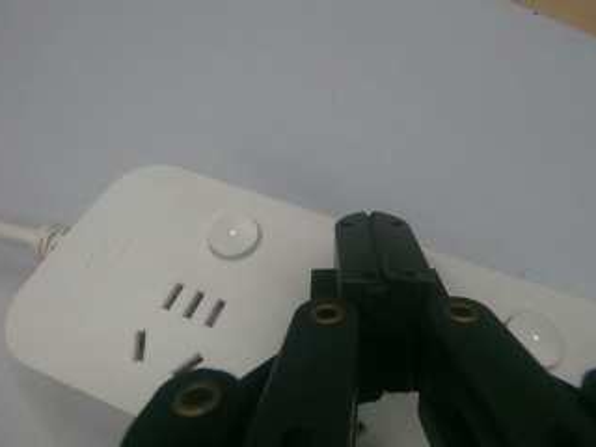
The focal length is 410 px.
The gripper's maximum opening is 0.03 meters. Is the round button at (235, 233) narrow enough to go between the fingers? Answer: yes
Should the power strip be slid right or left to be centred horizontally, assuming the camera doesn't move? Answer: right
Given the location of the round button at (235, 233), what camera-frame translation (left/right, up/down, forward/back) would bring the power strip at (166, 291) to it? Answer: right: 0.016 meters, up: 0.015 meters and forward: 0.008 meters
